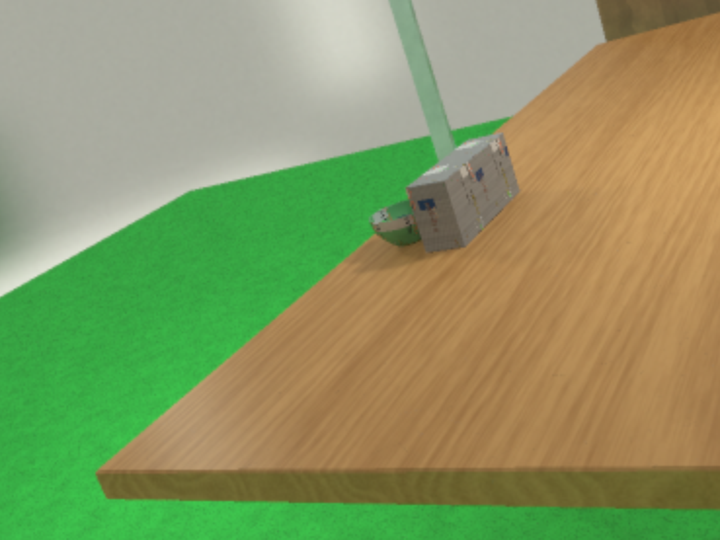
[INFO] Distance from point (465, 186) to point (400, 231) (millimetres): 97 mm
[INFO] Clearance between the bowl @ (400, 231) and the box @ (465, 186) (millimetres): 8 mm
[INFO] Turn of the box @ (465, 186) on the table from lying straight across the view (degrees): 60°
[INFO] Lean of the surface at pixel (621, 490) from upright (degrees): 0°
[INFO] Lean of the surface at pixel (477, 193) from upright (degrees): 0°
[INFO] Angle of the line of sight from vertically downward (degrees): 74°
